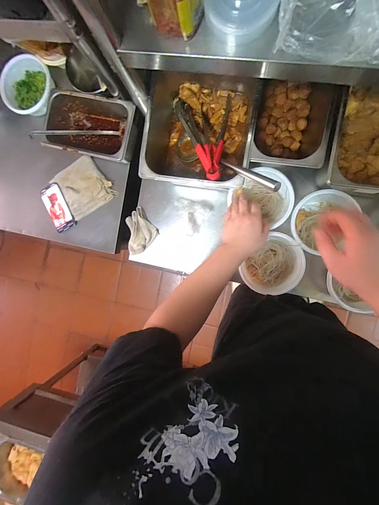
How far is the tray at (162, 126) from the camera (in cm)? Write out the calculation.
Endpoints: (204, 74), (192, 187)
True span ~ 30.3 cm
Span in pixels = sqrt((204 - 192)**2 + (187 - 74)**2) = 114 px
Focal length ~ 220 px
Distance = focal length * true span / span in pixels = 220 * 30.3 / 114 = 58.5 cm
